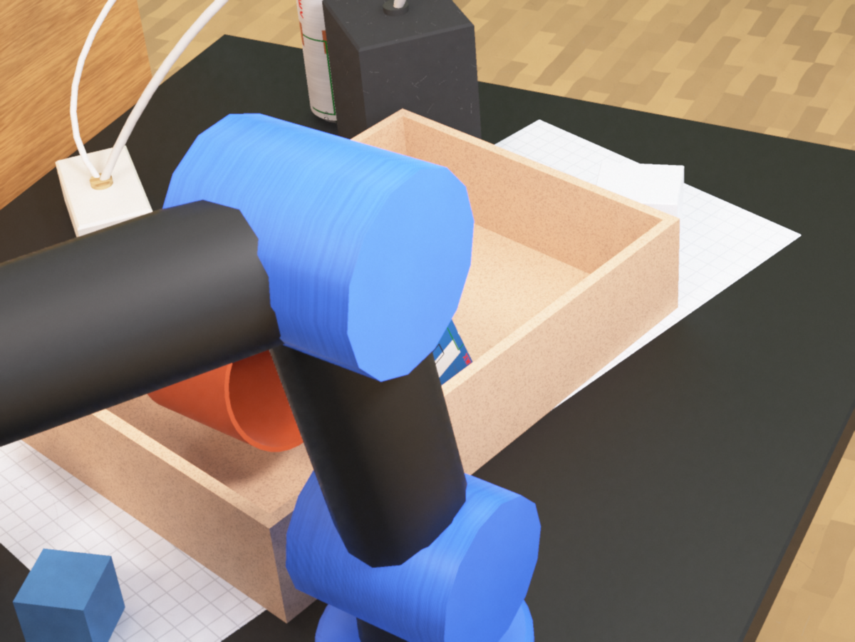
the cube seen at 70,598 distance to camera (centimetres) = 88.9
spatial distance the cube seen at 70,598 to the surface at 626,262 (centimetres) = 41.5
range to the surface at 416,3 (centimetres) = 125.9
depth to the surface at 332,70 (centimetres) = 131.1
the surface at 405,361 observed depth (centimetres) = 66.2
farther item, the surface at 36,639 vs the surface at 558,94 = surface at 558,94
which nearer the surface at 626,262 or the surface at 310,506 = surface at 310,506
